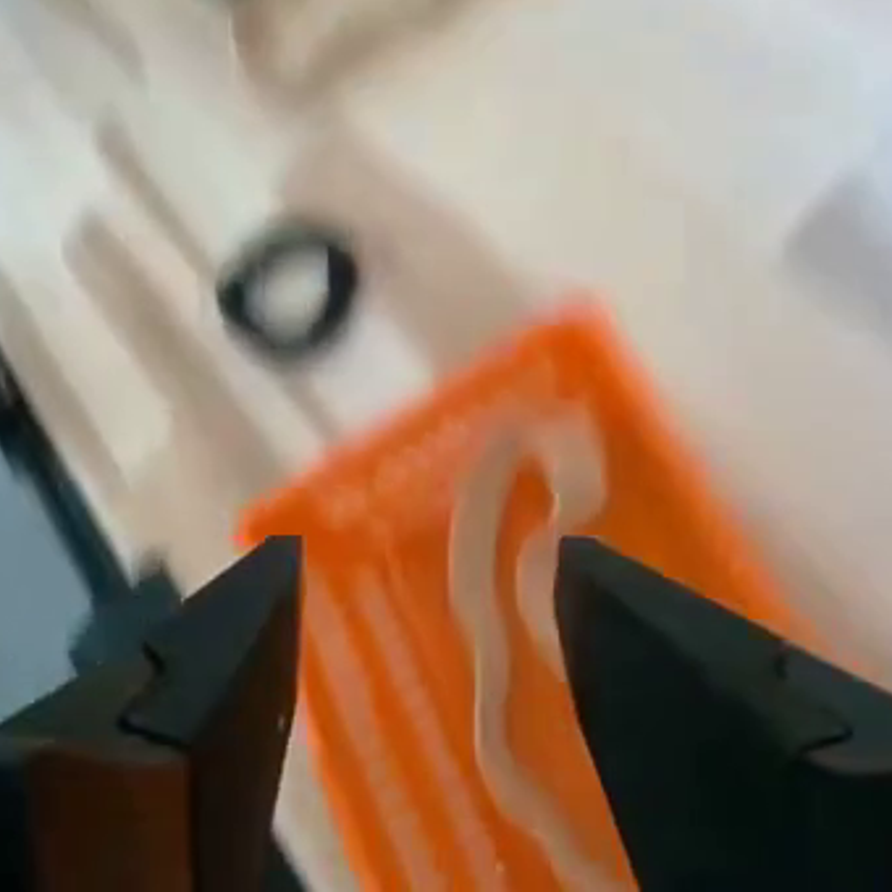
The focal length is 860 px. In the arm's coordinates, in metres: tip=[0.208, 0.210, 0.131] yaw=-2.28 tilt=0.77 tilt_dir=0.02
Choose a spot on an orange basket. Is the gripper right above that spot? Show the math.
Orange basket: pixel (428, 830)
Spot straight below the gripper: (682, 576)
Error right in the picture ≈ -0.059 m
Error up in the picture ≈ -0.064 m
Picture right, in the arm's axes = (cos(yaw), sin(yaw)) = (cos(-2.28), sin(-2.28)) = (-0.651, -0.759)
Picture up, in the arm's axes = (-sin(yaw), cos(yaw)) = (0.759, -0.651)
Move = error right · picture right + error up · picture up = -0.059 · (-0.651, -0.759) + (-0.064) · (0.759, -0.651) = (-0.010, 0.086) m
Goal = tip + move = (0.208, 0.210) + (-0.010, 0.086) = (0.198, 0.296) m
Distance to move = √((-0.010)² + 0.086²) = 0.087 m
Lined up (within 0.02 m)? 0.087 ≥ 0.02, so no
